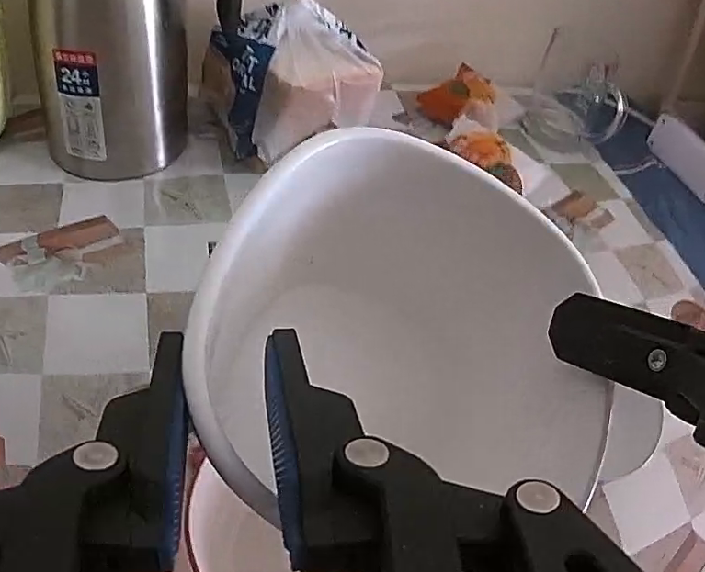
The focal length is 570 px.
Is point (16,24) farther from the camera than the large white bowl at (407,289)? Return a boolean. true
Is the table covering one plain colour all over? No, it has a checked pattern with pictures on it.
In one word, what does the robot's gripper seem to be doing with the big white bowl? Holding
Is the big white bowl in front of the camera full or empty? The big white bowl looks empty.
